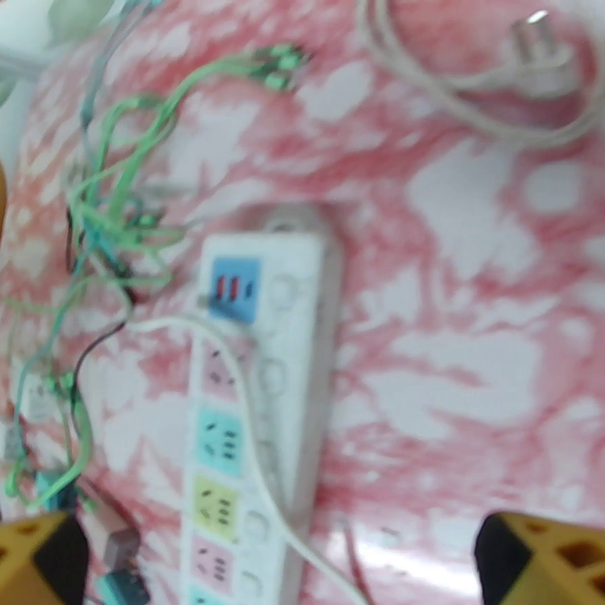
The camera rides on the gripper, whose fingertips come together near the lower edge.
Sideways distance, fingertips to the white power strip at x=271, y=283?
left by 0.8 centimetres
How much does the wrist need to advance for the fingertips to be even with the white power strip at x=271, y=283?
around 15.3 centimetres
